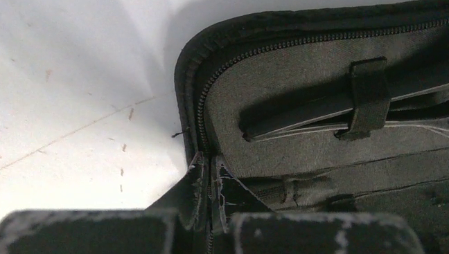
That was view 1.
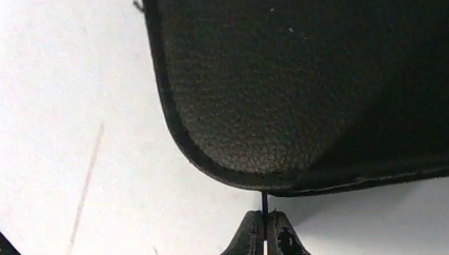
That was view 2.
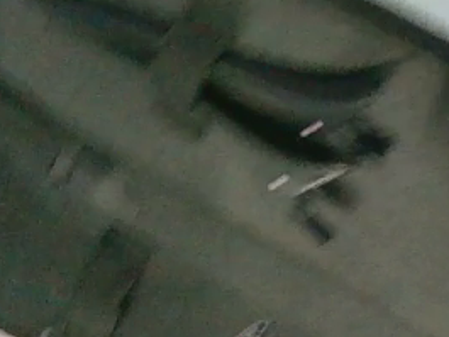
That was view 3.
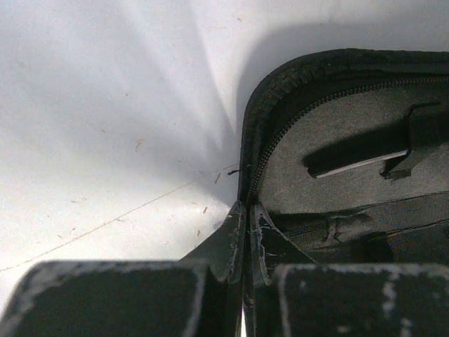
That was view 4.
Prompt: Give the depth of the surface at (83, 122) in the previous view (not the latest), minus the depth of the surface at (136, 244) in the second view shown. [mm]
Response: 83mm.

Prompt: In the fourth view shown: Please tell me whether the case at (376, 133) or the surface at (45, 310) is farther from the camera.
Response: The case at (376, 133).

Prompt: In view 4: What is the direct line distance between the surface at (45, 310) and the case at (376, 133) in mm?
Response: Roughly 139mm.

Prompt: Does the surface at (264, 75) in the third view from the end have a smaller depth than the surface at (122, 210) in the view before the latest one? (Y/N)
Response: Y.

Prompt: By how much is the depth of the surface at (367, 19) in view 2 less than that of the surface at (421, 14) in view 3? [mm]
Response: 124mm.

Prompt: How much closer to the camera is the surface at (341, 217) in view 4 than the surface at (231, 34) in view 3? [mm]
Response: 55mm.

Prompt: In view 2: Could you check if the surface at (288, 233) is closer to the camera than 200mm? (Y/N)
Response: Y.

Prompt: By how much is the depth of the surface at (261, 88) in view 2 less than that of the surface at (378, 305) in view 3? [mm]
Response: 103mm.

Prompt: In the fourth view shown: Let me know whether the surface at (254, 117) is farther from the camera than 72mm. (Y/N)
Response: Y.

